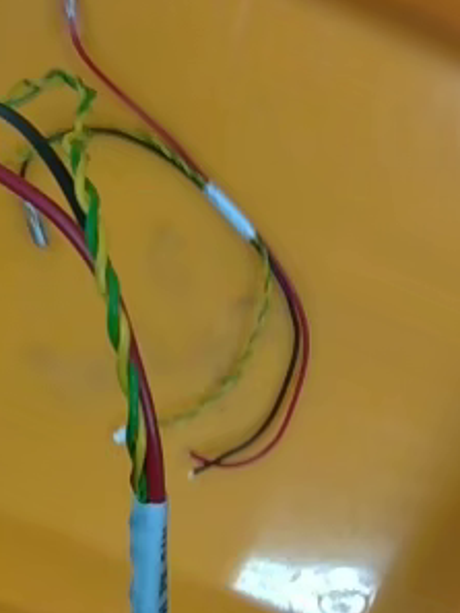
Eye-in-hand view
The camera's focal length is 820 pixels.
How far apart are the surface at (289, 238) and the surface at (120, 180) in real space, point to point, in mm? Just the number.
60
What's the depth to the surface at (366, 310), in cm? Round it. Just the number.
29
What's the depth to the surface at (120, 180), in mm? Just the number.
266
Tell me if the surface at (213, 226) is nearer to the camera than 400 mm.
yes
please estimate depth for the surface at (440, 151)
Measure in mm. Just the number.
273
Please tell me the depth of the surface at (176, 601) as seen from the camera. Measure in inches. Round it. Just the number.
13
